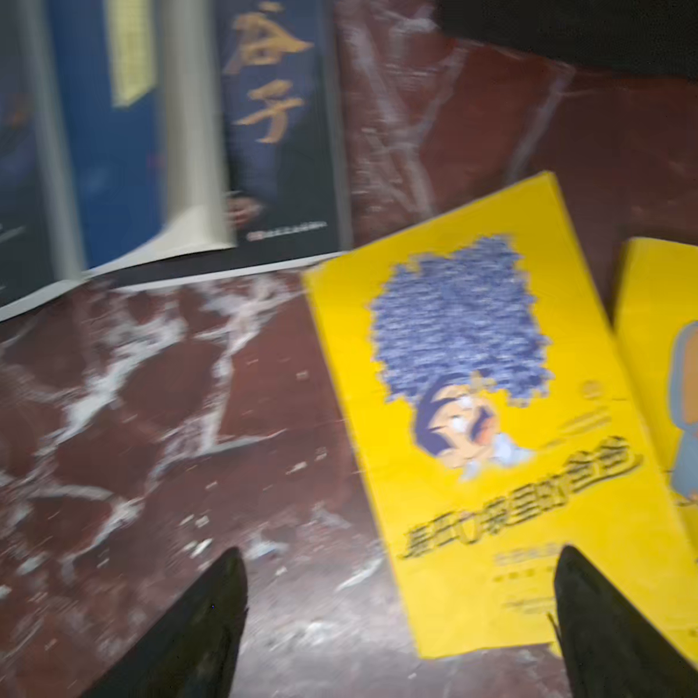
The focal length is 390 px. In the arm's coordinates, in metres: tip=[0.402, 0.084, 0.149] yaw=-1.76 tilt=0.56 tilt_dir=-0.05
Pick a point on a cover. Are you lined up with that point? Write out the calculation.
Cover: pixel (506, 456)
Spot straight below the gripper: (418, 463)
Offset right in the image ≈ 0.047 m
Offset up in the image ≈ 0.005 m
Image right, in the arm's axes = (cos(yaw), sin(yaw)) = (cos(-1.76), sin(-1.76)) = (-0.188, -0.982)
Image up, in the arm's axes = (-sin(yaw), cos(yaw)) = (0.982, -0.188)
Move = offset right * image right + offset up * image up = 0.047 * (-0.188, -0.982) + 0.005 * (0.982, -0.188) = (-0.004, -0.047) m
Target = tip + move = (0.402, 0.084) + (-0.004, -0.047) = (0.398, 0.037) m
Length of the move = sqrt((-0.004)^2 + (-0.047)^2) = 0.047 m
Lined up (within 0.02 m)? 0.047 >= 0.02, so no
